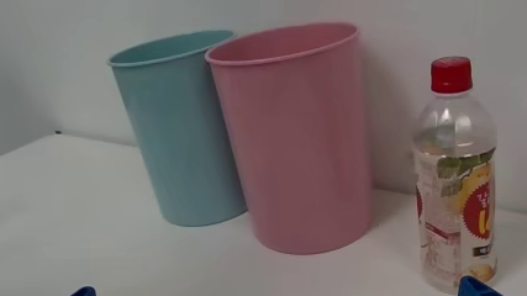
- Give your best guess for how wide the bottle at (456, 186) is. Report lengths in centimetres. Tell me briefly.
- Just about 6.2 cm.
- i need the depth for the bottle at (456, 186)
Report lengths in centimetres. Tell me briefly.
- Looks like 39.3 cm.
